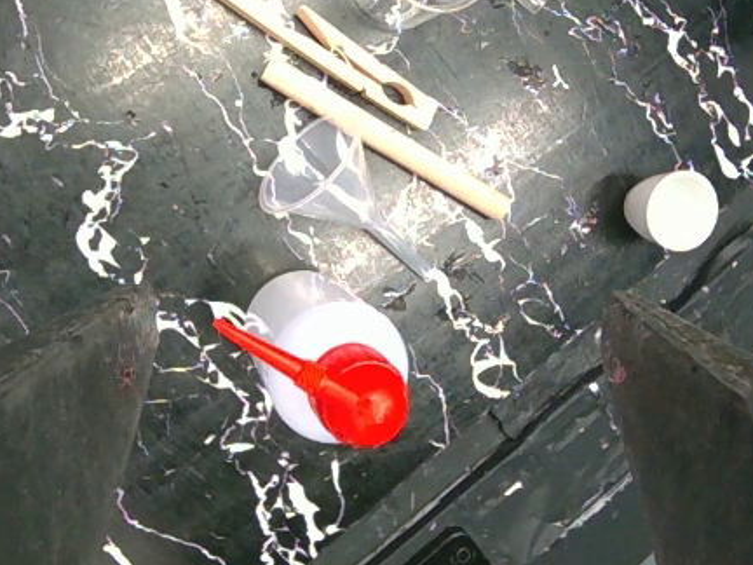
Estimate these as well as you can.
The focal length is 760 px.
**If the white squeeze bottle located at (332, 361) should be pushed away from the cup, do the fingers go on its left or right side in the camera image?**
right

**Would pushing the white squeeze bottle located at (332, 361) to the left, as seen from the camera, move it toward the cup?**
no

**Would the white squeeze bottle located at (332, 361) need a longer hook than the cup to pull it in to the camera?**
no

